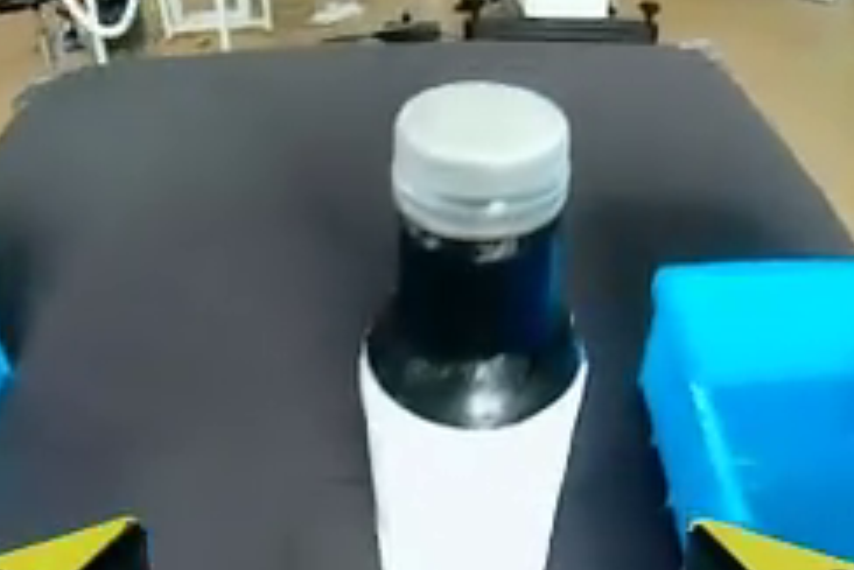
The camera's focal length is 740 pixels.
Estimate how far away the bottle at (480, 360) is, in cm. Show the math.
Real size ≈ 6.0 cm
Edges: (362, 360), (582, 360)
Apparent size = 582 − 362 = 220 px
Distance = focal length × real size / apparent size = 740 × 6.0 / 220 = 20.2 cm
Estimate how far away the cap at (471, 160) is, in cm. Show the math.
Real size ≈ 3.9 cm
Edges: (393, 160), (568, 160)
Apparent size = 568 − 393 = 175 px
Distance = focal length × real size / apparent size = 740 × 3.9 / 175 = 16.5 cm
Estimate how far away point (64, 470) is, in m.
0.32
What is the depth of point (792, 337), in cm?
33.9
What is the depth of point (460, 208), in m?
0.16
